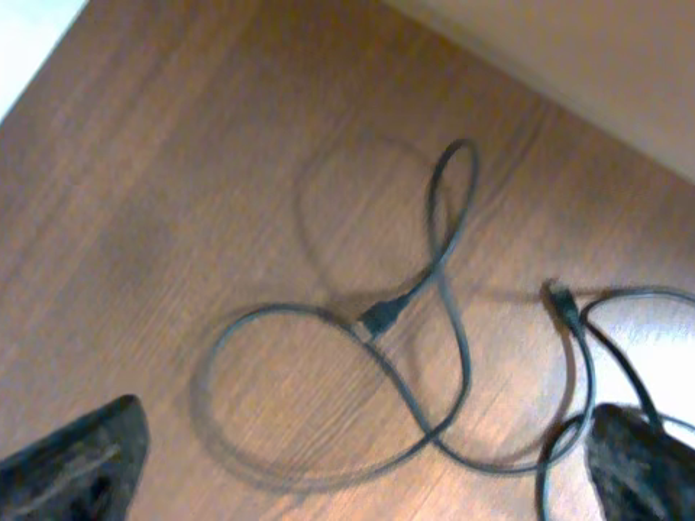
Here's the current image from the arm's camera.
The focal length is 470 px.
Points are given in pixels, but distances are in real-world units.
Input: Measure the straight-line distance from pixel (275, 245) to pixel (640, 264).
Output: 291 mm
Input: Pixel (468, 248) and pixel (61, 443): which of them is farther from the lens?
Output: pixel (468, 248)
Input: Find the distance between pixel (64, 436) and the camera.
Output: 79 mm
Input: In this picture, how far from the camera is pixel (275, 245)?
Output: 398 mm
